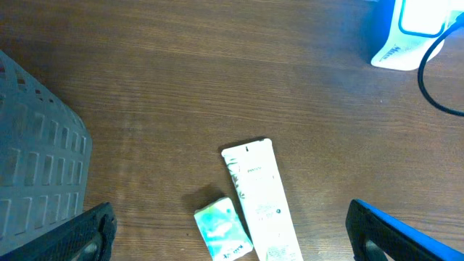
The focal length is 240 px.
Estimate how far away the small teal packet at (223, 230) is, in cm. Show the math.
Actual span ≈ 5.1 cm
Endpoints: (204, 240), (240, 223)
Span in the image = √((240 − 204)² + (240 − 223)²) = 40 px
Distance = focal length × actual span / span in the image = 240 × 5.1 / 40 = 30.6 cm
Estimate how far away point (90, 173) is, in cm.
32.9
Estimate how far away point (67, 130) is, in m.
0.257
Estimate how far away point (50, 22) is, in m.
0.374
